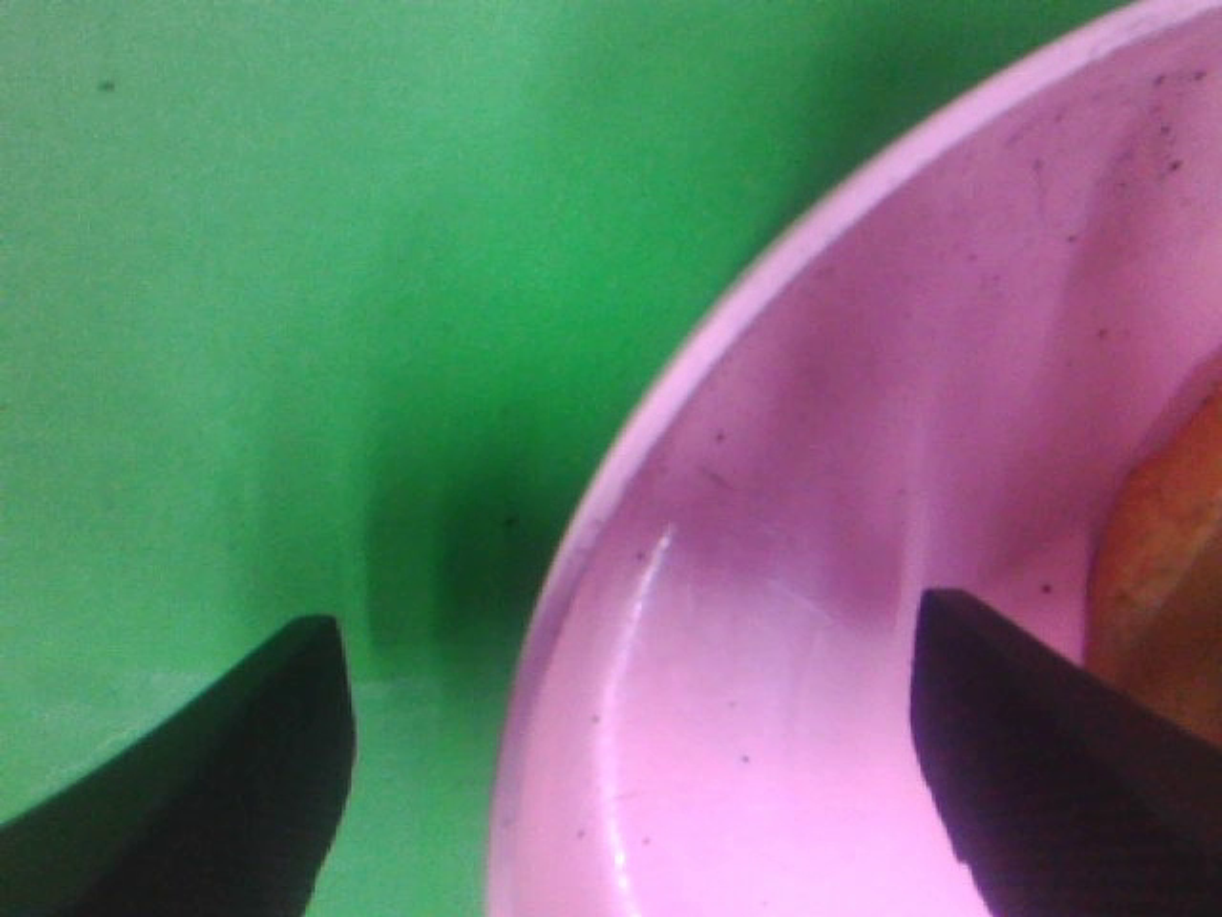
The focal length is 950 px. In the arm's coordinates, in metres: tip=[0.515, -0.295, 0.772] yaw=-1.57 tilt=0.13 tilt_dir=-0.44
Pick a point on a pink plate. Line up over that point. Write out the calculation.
Pink plate: pixel (764, 631)
Where the gripper would land: (609, 650)
Offset right in the picture ~ 0.020 m
Offset up in the picture ~ 0.003 m
Picture right, in the arm's axes = (cos(yaw), sin(yaw)) = (cos(-1.57), sin(-1.57)) = (0.001, -1.000)
Picture up, in the arm's axes = (-sin(yaw), cos(yaw)) = (1.000, 0.001)
Move = offset right * picture right + offset up * picture up = 0.020 * (0.001, -1.000) + 0.003 * (1.000, 0.001) = (0.003, -0.020) m
Target = tip + move = (0.515, -0.295) + (0.003, -0.020) = (0.518, -0.315) m
Length of the move = sqrt(0.003**2 + (-0.020)**2) = 0.02022 m
Lined up already (within 0.02 m)? 0.02022 >= 0.02, so no
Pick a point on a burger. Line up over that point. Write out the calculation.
Burger: pixel (1169, 574)
Where the gripper would land: (609, 650)
Offset right in the picture ~ 0.069 m
Offset up in the picture ~ 0.013 m
Picture right, in the arm's axes = (cos(yaw), sin(yaw)) = (cos(-1.57), sin(-1.57)) = (0.001, -1.000)
Picture up, in the arm's axes = (-sin(yaw), cos(yaw)) = (1.000, 0.001)
Move = offset right * picture right + offset up * picture up = 0.069 * (0.001, -1.000) + 0.013 * (1.000, 0.001) = (0.013, -0.069) m
Target = tip + move = (0.515, -0.295) + (0.013, -0.069) = (0.528, -0.364) m
Length of the move = sqrt(0.013**2 + (-0.069)**2) = 0.070 m
Lined up already (within 0.02 m)? 0.070 >= 0.02, so no
